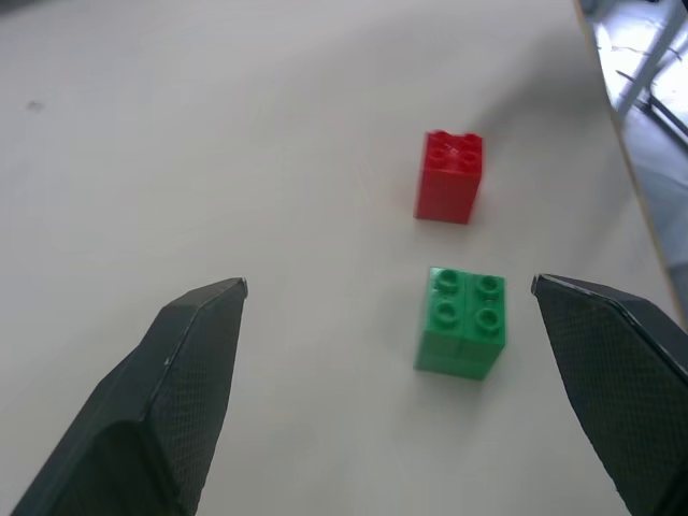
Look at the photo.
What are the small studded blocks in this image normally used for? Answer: They are normally used as toys for building structures by joining them together.
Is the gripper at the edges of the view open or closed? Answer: The gripper is open, with its two fingers spread apart.
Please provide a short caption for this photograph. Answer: Toy blocks near a robotic gripper
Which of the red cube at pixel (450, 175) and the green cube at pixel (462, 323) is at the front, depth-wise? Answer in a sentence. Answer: That's the green cube.
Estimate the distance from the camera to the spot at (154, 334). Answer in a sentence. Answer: The camera is 6.8 centimeters from the spot at (154, 334).
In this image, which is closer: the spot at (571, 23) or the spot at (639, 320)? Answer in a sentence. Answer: The spot at (639, 320) is nearer the lens.
